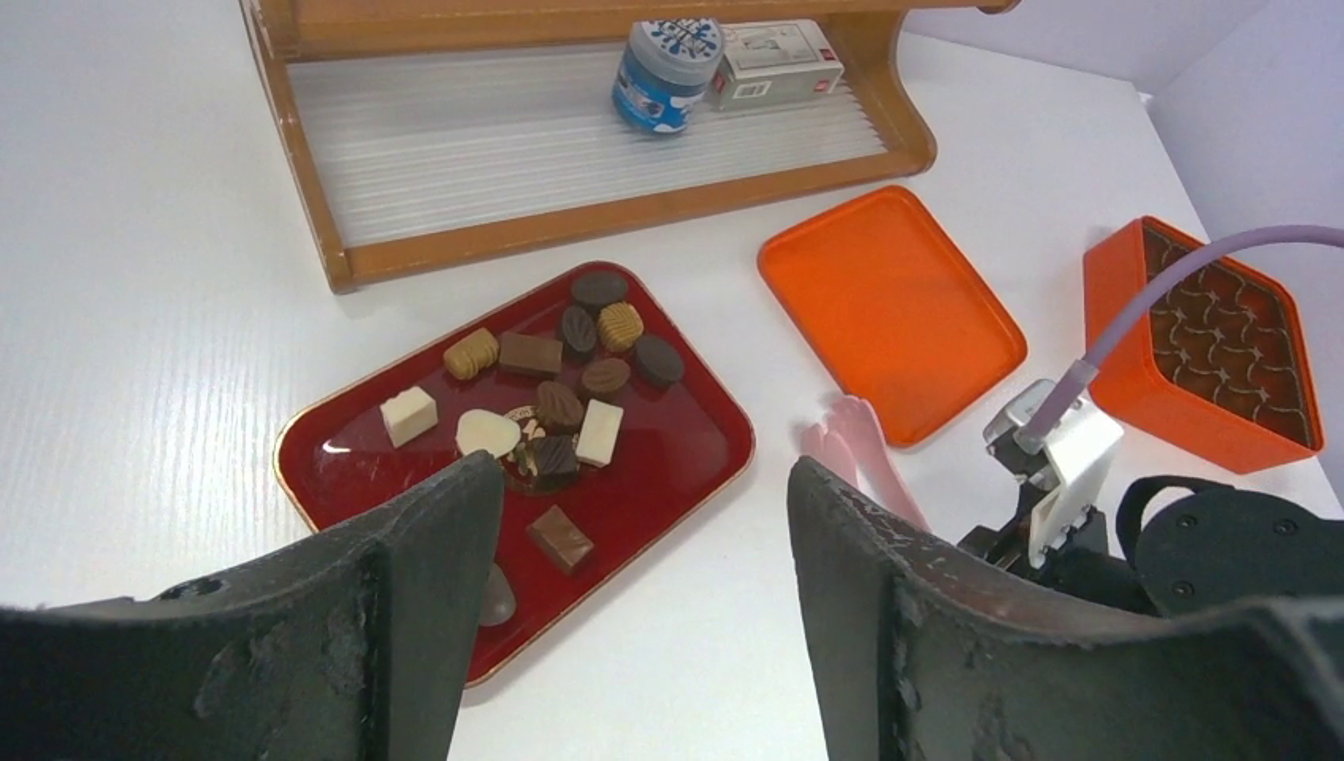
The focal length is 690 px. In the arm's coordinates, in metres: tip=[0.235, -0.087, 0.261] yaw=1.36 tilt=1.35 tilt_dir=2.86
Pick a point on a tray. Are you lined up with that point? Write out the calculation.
Tray: at (907, 325)
Where the gripper would land if lowered straight down: (506, 606)
Error right in the image ≈ 0.284 m
Error up in the image ≈ 0.230 m
Image right, in the arm's axes = (cos(yaw), sin(yaw)) = (cos(1.36), sin(1.36)) = (0.209, 0.978)
Image up, in the arm's axes = (-sin(yaw), cos(yaw)) = (-0.978, 0.209)
Move = error right × image right + error up × image up = 0.284 × (0.209, 0.978) + 0.230 × (-0.978, 0.209) = (-0.166, 0.326) m
Target = tip + move = (0.235, -0.087) + (-0.166, 0.326) = (0.069, 0.239) m
Distance to move = √((-0.166)² + 0.326²) = 0.366 m
Lined up (within 0.02 m)? 0.366 ≥ 0.02, so no
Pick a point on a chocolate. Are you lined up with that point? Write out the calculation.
Chocolate: at (557, 538)
Where the gripper would land if lowered straight down: (506, 606)
Error right in the image ≈ 0.023 m
Error up in the image ≈ 0.038 m
Image right, in the arm's axes = (cos(yaw), sin(yaw)) = (cos(1.36), sin(1.36)) = (0.209, 0.978)
Image up, in the arm's axes = (-sin(yaw), cos(yaw)) = (-0.978, 0.209)
Move = error right × image right + error up × image up = 0.023 × (0.209, 0.978) + 0.038 × (-0.978, 0.209) = (-0.032, 0.030) m
Target = tip + move = (0.235, -0.087) + (-0.032, 0.030) = (0.203, -0.057) m
Distance to move = √((-0.032)² + 0.030²) = 0.044 m
Lined up (within 0.02 m)? 0.044 ≥ 0.02, so no
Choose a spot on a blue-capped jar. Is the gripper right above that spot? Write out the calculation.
Blue-capped jar: at (674, 48)
Where the gripper would land if lowered straight down: (506, 606)
Error right in the image ≈ 0.059 m
Error up in the image ≈ 0.350 m
Image right, in the arm's axes = (cos(yaw), sin(yaw)) = (cos(1.36), sin(1.36)) = (0.209, 0.978)
Image up, in the arm's axes = (-sin(yaw), cos(yaw)) = (-0.978, 0.209)
Move = error right × image right + error up × image up = 0.059 × (0.209, 0.978) + 0.350 × (-0.978, 0.209) = (-0.330, 0.131) m
Target = tip + move = (0.235, -0.087) + (-0.330, 0.131) = (-0.095, 0.044) m
Distance to move = √((-0.330)² + 0.131²) = 0.355 m
Lined up (within 0.02 m)? 0.355 ≥ 0.02, so no
